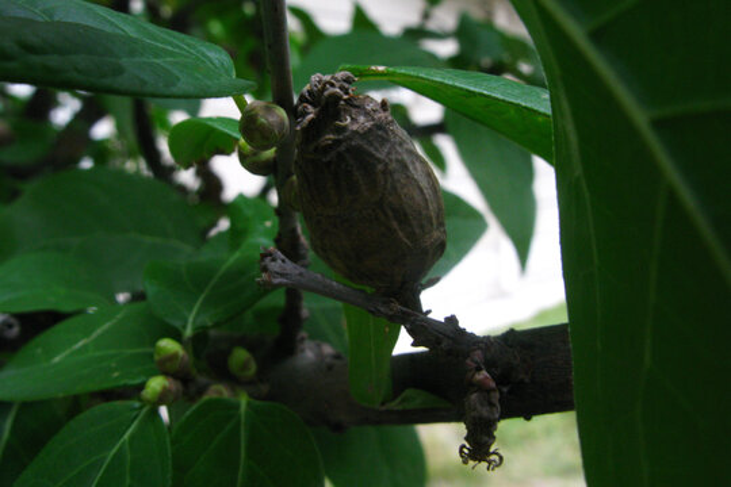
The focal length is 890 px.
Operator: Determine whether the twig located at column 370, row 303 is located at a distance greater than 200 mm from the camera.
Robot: no
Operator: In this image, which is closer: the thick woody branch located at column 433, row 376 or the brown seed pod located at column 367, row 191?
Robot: the brown seed pod
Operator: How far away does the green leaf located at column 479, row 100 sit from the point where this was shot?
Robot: about 151 mm
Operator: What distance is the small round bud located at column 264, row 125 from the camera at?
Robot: about 132 mm
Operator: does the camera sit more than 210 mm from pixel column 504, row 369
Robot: no
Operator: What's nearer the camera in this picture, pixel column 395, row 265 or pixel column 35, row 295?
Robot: pixel column 395, row 265
